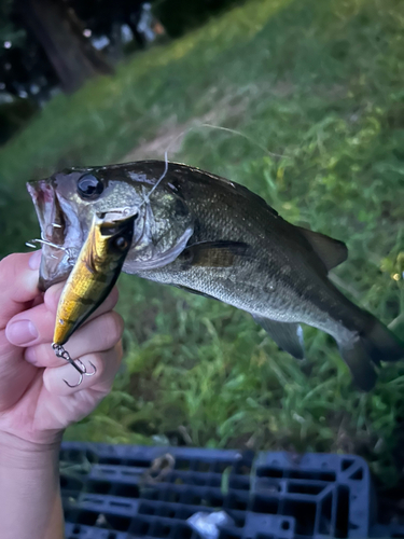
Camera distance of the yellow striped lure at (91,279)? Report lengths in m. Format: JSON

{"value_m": 0.215}

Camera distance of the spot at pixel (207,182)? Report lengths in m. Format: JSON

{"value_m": 0.245}

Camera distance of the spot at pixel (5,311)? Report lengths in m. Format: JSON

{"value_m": 0.294}

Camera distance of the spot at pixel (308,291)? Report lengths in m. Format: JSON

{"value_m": 0.300}

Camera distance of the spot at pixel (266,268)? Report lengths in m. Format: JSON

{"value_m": 0.275}

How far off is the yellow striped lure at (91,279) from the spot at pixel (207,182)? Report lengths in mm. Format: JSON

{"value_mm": 69}

